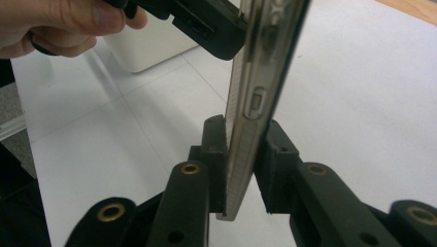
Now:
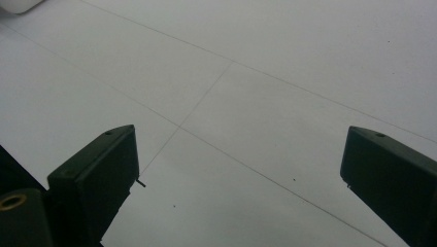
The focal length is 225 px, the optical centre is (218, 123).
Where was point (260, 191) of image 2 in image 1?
out of view
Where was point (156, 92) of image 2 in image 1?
out of view
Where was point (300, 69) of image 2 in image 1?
out of view
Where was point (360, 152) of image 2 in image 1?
on the gripper
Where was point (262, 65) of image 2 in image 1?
out of view
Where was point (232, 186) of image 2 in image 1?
out of view
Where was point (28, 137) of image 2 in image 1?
out of view
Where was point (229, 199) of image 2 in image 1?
out of view
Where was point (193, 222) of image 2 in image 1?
out of view
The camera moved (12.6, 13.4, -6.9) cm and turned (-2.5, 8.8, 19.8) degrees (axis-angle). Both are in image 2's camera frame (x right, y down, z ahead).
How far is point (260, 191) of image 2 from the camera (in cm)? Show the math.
Same point in image 1: out of view, so can't triangulate
Depth: about 17.4 cm
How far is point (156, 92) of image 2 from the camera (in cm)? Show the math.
Same point in image 1: out of view, so can't triangulate
Depth: about 23.4 cm
